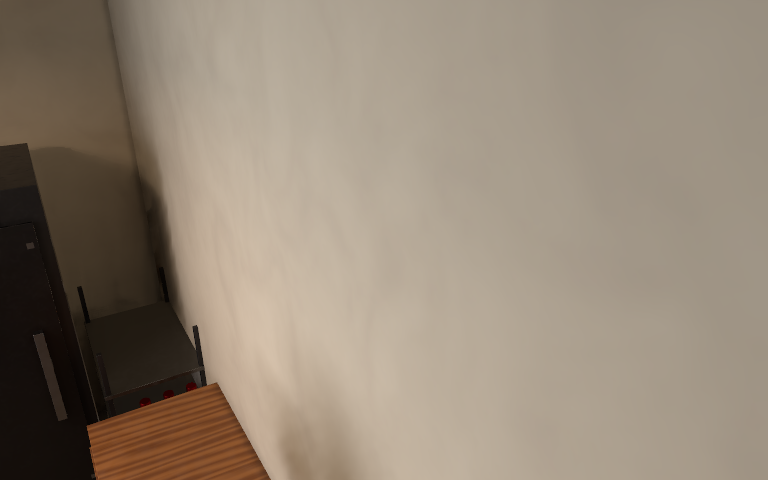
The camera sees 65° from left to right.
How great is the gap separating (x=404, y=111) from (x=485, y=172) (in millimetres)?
200

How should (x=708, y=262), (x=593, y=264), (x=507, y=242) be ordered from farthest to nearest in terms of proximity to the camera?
(x=507, y=242)
(x=593, y=264)
(x=708, y=262)

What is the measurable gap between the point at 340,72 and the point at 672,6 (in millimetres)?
649

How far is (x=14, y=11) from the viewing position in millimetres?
2927

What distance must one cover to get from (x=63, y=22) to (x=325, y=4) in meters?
2.60

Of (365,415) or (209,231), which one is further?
(209,231)

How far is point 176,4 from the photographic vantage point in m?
1.94

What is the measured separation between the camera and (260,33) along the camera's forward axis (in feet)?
4.46

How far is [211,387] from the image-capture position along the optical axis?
2.78 metres

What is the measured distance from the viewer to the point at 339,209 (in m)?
1.20

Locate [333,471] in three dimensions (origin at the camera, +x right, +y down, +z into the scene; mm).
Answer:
(-136, 622, 1606)

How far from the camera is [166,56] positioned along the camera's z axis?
2225 mm

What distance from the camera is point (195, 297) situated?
2814 millimetres

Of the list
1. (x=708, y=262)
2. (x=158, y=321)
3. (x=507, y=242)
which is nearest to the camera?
(x=708, y=262)

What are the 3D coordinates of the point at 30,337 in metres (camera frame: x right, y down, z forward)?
(-1.561, 0.431, 2.638)

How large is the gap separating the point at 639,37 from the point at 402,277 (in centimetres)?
58.6

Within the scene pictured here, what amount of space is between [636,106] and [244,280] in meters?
1.59

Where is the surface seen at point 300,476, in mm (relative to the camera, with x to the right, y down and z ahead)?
(-266, 755, 1906)

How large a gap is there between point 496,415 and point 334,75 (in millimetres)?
650

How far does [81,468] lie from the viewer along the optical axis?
9.837 ft

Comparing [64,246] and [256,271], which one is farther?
[64,246]

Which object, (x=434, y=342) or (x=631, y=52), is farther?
(x=434, y=342)

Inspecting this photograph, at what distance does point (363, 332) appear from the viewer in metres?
1.23
